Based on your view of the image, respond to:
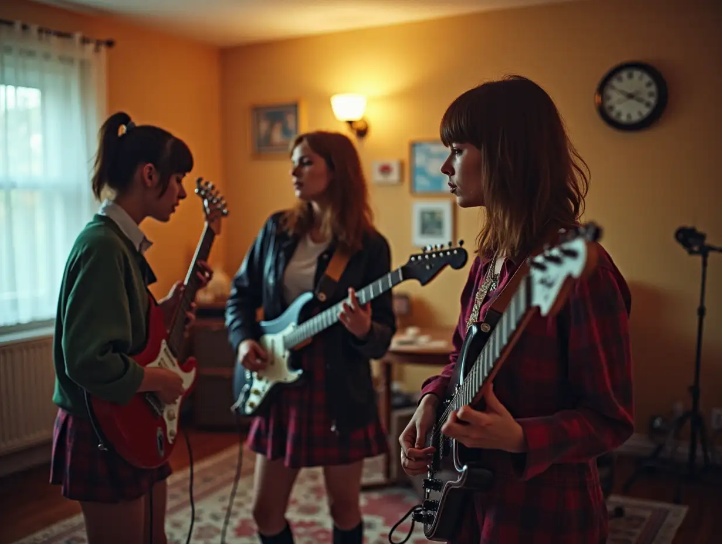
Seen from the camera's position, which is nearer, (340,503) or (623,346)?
(623,346)

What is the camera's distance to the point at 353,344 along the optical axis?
1.96 metres

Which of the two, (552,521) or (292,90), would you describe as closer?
(552,521)

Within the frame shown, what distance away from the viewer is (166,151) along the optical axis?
1.70m

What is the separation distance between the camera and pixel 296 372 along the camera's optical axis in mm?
1972

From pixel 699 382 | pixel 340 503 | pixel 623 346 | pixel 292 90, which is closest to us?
pixel 623 346

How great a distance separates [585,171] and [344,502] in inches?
80.3

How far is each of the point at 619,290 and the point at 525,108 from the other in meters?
0.32

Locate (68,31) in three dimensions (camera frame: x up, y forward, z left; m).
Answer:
(1.30, 3.66, 1.58)

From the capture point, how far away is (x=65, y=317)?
1.48 meters

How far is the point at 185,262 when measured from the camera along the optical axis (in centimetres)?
453

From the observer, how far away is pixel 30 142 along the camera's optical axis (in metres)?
3.44

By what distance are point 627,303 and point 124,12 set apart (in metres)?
3.54

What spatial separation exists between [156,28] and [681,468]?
12.7 feet

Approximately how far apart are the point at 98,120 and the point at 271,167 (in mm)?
1263

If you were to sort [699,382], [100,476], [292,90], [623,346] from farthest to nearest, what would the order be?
[292,90] > [699,382] > [100,476] > [623,346]

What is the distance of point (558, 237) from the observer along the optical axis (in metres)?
1.03

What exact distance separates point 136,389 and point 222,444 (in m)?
2.48

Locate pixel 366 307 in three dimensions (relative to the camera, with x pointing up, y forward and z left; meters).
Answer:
(-0.10, 1.93, -0.02)

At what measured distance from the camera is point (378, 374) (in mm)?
4297

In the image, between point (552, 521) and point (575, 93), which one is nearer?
point (552, 521)

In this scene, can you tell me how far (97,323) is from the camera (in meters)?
1.46

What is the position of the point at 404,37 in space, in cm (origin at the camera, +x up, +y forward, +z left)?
(142, 411, -27)
